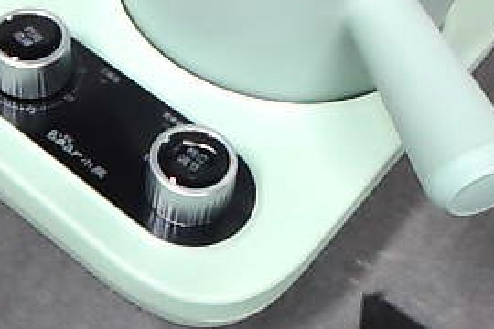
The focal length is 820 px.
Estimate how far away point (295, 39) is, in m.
0.31
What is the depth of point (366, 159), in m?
0.33
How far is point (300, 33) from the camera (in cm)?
31.1
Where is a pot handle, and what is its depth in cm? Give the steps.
Pixel: (465, 158)
Edges: (394, 122), (469, 73)
Apparent size = √((469 - 394)² + (122 - 73)²) = 90 px
Physical size ≈ 2.9 cm
Depth = focal length × physical size / apparent size = 820 × 2.9 / 90 = 26.4 cm
